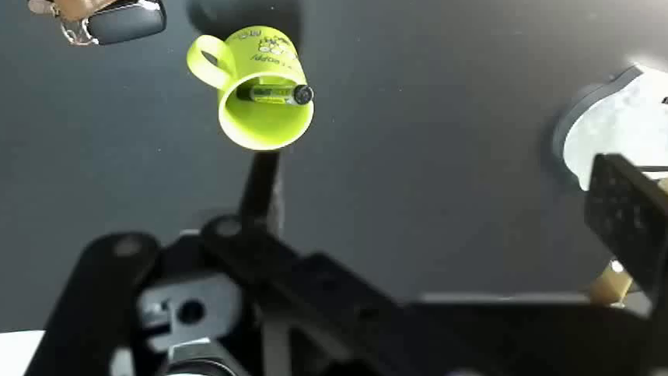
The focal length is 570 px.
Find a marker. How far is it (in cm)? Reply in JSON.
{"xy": [288, 94], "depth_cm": 52.3}
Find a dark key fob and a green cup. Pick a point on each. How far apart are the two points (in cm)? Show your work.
Dark key fob: at (133, 19), depth ≈ 53.5 cm
Green cup: at (254, 55), depth ≈ 53.2 cm
Gap in the image plane ≈ 11.9 cm
Depth gap = 53.5 − 53.2 = 0.3 cm
Distance = √(gap in the image plane² + depth gap²) = √(11.9² + 0.3²) = 11.9 cm
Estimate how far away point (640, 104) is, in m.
0.728
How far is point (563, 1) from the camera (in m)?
0.639
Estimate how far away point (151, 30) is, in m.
0.546
